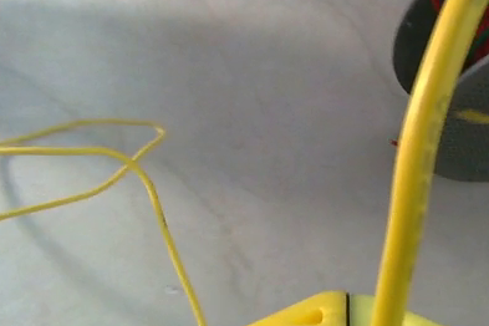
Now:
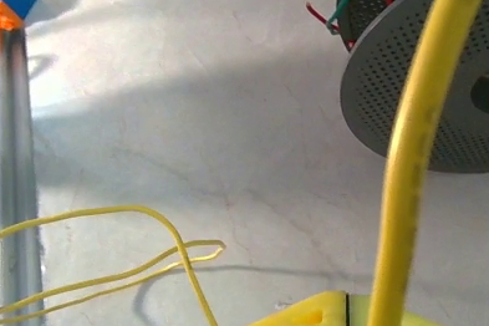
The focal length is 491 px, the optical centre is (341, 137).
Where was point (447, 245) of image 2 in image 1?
[357, 259]
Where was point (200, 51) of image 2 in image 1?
out of view
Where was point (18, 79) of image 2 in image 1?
out of view
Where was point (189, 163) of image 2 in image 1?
[91, 106]
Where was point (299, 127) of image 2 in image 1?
[228, 101]
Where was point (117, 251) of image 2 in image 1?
out of view
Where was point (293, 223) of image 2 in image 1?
[203, 203]
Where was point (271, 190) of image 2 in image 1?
[185, 162]
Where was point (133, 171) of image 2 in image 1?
[14, 96]
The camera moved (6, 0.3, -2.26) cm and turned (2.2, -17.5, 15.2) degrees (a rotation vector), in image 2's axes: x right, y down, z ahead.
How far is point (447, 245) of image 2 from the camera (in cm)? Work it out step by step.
Match in image 1: (357, 259)
Lens distortion: small
Corrected for the turn = (357, 259) rotated by (-2.2, 17.5, -15.2) degrees = (551, 258)
Parallax in x = 551 − 447 = 104 px
Pixels from centre = 551 − 341 = 210 px
Depth = (focal length × move right − pixels from centre × move ahead) ÷ parallax = (491 × 6 − 210 × (-2.26)) ÷ 104 = (2946 − (-474.6)) ÷ 104 = 3420.6 ÷ 104 = 32.9 cm
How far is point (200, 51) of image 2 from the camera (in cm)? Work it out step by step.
Match in image 1: out of view, so can't triangulate
Estimated depth ≈ 45.8 cm
